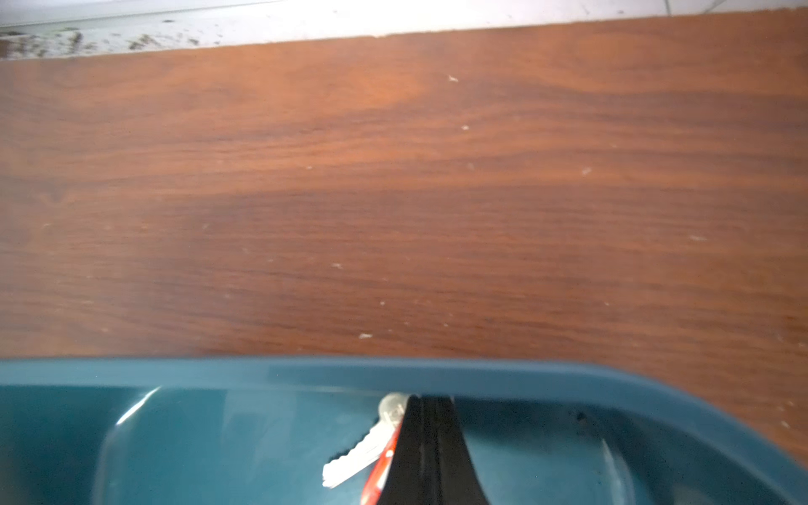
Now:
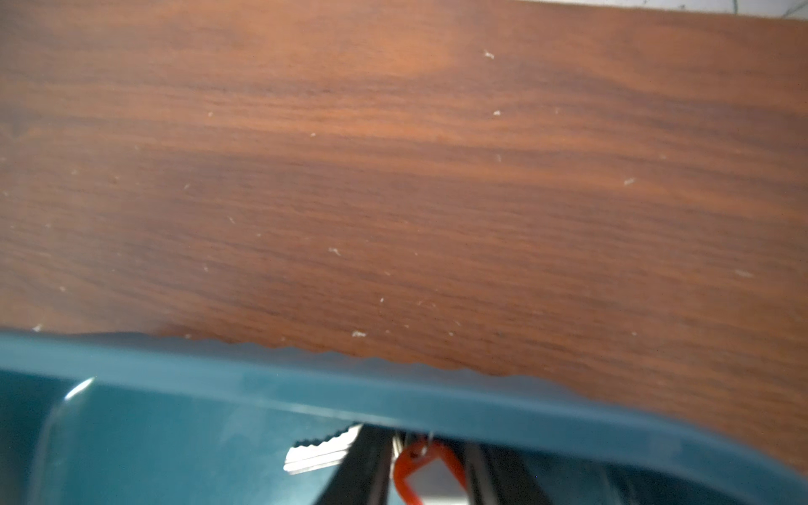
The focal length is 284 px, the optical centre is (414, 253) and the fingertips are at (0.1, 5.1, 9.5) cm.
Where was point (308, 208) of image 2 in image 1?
[311, 231]
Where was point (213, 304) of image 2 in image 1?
[237, 326]
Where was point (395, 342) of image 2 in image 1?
[398, 339]
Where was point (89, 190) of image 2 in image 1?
[121, 241]
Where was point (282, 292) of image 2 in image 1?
[295, 307]
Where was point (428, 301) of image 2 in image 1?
[423, 299]
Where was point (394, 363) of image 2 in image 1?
[397, 355]
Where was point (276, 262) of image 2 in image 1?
[287, 282]
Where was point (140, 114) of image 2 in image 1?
[160, 170]
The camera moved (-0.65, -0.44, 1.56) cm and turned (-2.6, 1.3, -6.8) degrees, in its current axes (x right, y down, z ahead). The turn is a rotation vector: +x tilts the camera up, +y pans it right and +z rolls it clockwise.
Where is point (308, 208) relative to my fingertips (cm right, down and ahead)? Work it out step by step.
Match in image 1: (311, 231)
Lens distortion: small
Corrected for the turn = (311, 231) rotated by (2.6, -1.3, 6.8) degrees = (307, 205)
Disparity in y = 205 - 208 = -3 px, too small to triangulate
Estimated depth ~ 12.5 cm
Right of the camera = (x - centre x) * depth / focal length = (308 - 414) * 12.5 / 284 = -4.7 cm
Down from the camera = (y - centre y) * depth / focal length = (208 - 253) * 12.5 / 284 = -2.0 cm
Offset = (right, down, depth) - fingertips = (-4.7, -2.0, 12.5) - (0.1, 5.1, 9.5) = (-4.8, -7.1, 3.0) cm
Between the fingers? no
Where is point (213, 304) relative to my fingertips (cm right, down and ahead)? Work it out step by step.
Match in image 1: (237, 326)
Lens distortion: small, but non-square pixels can throw off triangulation
Estimated depth ~ 12.3 cm
Right of the camera = (x - centre x) * depth / focal length = (213 - 414) * 12.3 / 284 = -8.7 cm
Down from the camera = (y - centre y) * depth / focal length = (304 - 253) * 12.3 / 284 = 2.2 cm
Offset = (right, down, depth) - fingertips = (-8.7, 2.2, 12.3) - (0.1, 5.1, 9.5) = (-8.8, -2.9, 2.8) cm
Between the fingers? no
